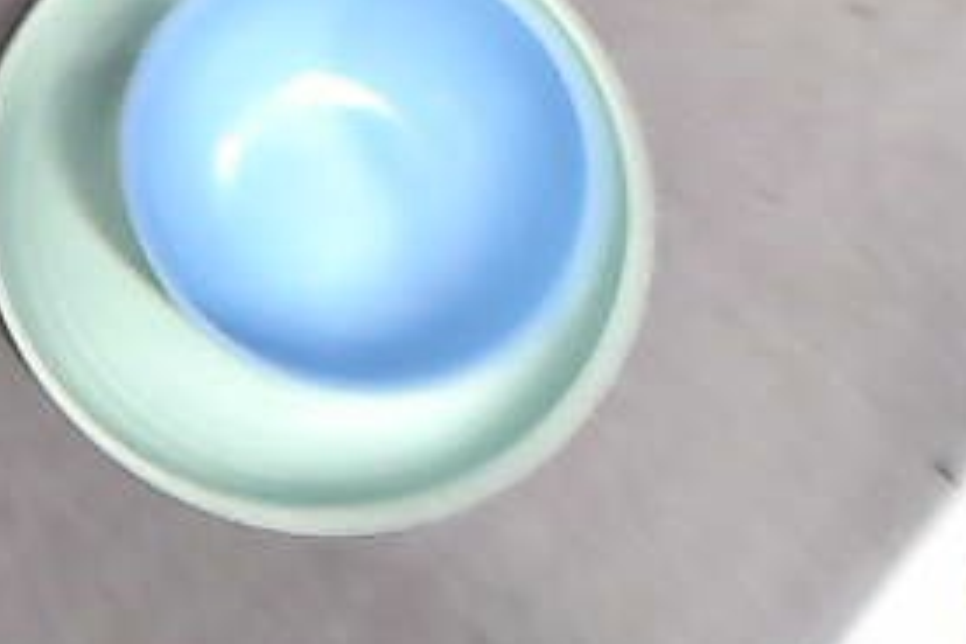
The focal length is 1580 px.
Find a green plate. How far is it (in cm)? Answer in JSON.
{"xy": [246, 442], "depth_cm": 46.3}
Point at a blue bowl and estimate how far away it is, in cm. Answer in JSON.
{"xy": [362, 190], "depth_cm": 49.7}
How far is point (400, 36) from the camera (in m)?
0.485
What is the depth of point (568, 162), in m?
0.463
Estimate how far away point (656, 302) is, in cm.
51.4
